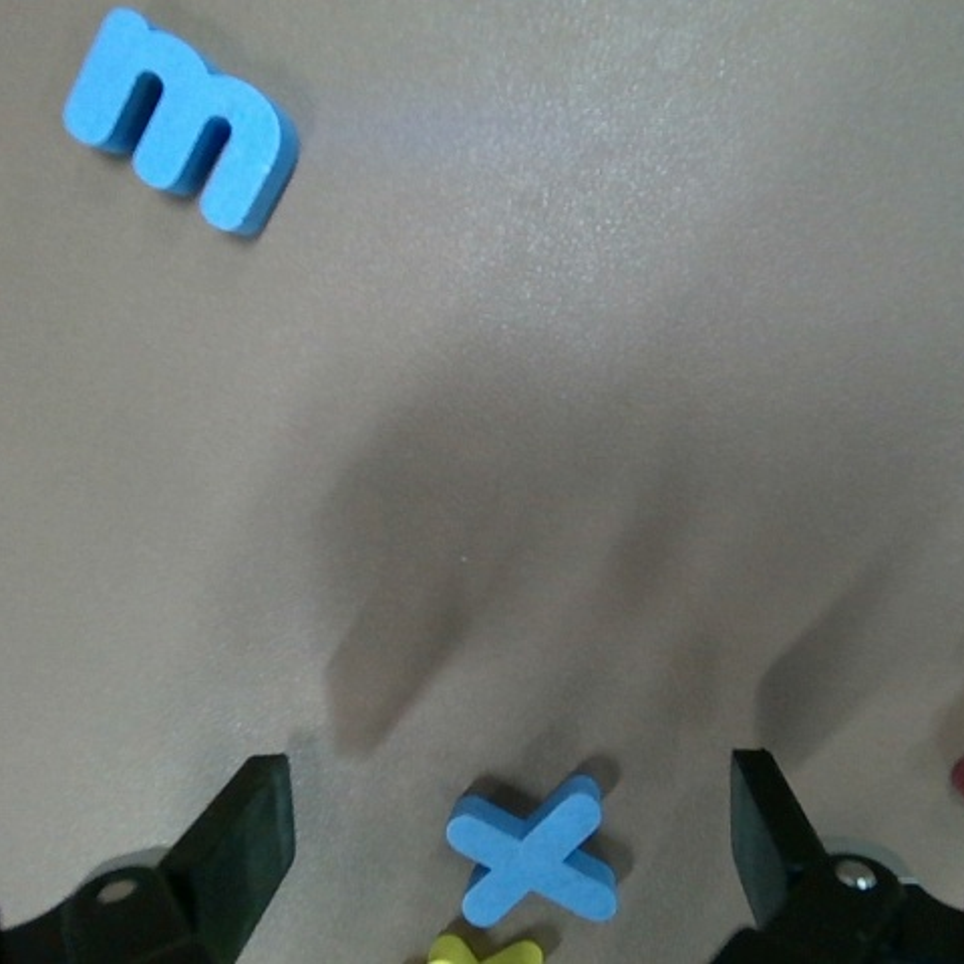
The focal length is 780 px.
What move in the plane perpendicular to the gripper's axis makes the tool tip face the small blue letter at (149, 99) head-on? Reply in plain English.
Move 63 mm to the left and 131 mm up.
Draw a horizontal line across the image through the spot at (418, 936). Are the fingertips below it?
No.
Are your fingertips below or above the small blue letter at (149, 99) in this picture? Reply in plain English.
In the picture, the fingertips are below the small blue letter at (149, 99).
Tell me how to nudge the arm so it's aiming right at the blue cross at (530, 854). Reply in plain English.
The move is 4 mm to the right and 13 mm down.
